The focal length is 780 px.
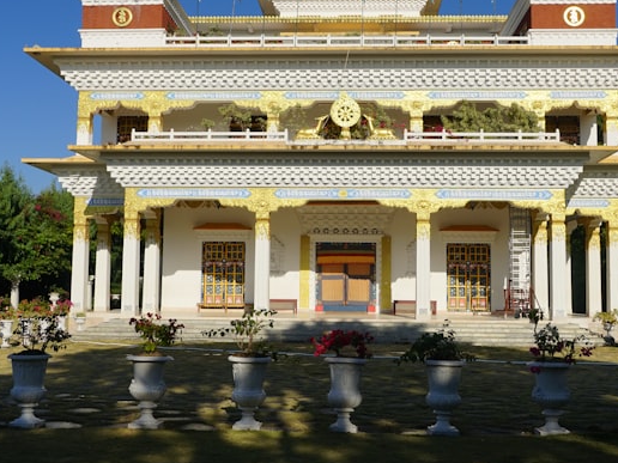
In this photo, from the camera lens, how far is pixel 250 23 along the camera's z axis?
2790 centimetres

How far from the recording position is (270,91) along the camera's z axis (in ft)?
81.1

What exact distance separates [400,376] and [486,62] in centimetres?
1417

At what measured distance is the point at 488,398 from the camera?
1019cm

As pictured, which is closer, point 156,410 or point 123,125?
point 156,410

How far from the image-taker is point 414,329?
1979cm

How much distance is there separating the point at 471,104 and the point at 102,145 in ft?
36.6

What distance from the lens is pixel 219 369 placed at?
44.9 ft

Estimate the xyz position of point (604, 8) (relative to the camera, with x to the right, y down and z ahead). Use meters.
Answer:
(9.40, -7.09, 24.38)

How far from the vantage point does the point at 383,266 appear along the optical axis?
2454 cm

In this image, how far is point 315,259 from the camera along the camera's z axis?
24.6m

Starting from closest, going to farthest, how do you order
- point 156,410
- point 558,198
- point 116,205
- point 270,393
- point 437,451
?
point 437,451 < point 156,410 < point 270,393 < point 558,198 < point 116,205

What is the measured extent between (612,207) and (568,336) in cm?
587

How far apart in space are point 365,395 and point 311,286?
13.9 meters

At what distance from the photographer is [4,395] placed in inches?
406

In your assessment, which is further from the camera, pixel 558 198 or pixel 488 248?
pixel 488 248

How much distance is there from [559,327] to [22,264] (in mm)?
21106

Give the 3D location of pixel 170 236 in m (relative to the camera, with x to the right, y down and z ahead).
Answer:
(-4.40, 0.15, 24.94)

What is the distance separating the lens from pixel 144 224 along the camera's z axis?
75.0 ft

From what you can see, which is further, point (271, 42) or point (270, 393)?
point (271, 42)

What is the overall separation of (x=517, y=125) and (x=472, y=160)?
290cm

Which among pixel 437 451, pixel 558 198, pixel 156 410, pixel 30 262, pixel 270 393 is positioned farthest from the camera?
pixel 30 262

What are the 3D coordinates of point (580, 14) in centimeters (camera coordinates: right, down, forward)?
(866, -692, 2447)
